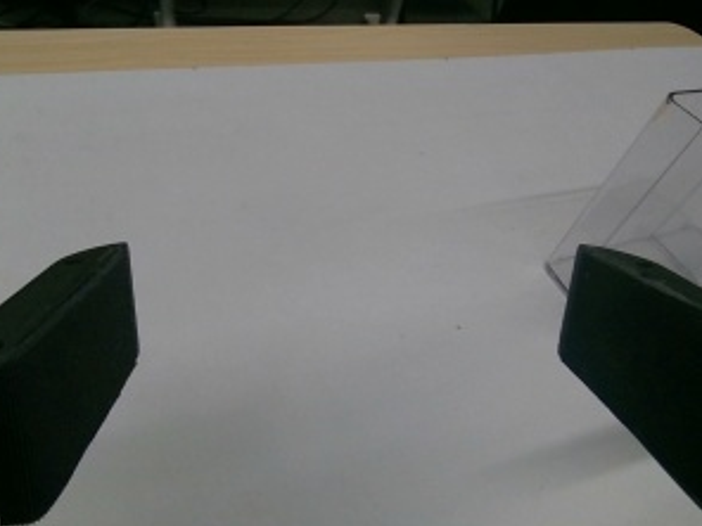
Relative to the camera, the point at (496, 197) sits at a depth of 0.312 meters.
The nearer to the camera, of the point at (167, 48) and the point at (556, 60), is the point at (167, 48).
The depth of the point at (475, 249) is 0.279 meters.
